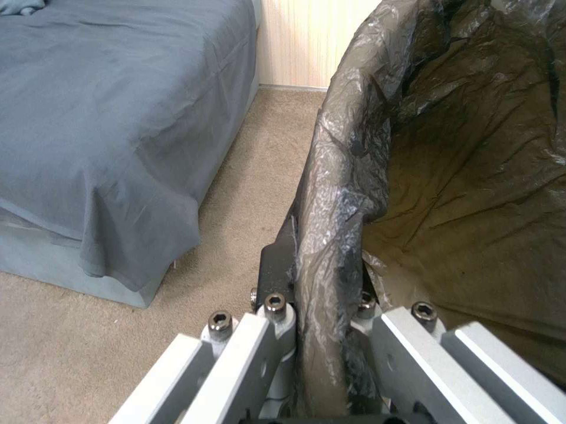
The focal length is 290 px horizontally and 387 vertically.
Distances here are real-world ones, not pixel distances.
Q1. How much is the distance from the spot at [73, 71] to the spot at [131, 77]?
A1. approximately 117 mm

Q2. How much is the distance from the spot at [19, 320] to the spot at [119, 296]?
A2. approximately 207 mm

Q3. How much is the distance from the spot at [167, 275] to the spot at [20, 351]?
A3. approximately 266 mm

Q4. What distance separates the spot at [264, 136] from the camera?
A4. approximately 877 mm

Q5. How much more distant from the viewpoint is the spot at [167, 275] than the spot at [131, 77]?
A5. approximately 137 mm

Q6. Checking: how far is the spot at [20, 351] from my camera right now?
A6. approximately 513 mm

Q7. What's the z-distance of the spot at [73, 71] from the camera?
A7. approximately 490 mm

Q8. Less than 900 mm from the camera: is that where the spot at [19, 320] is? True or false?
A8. true

